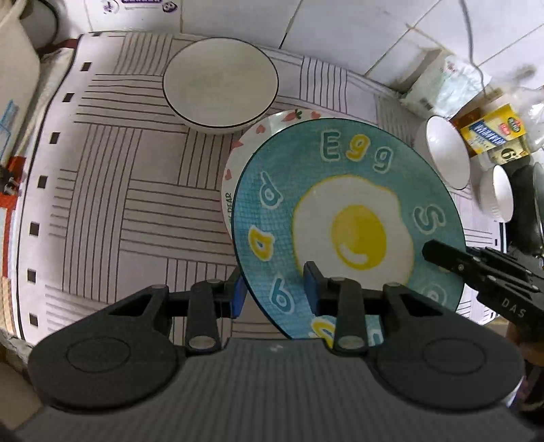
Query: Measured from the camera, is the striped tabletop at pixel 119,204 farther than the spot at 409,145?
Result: no
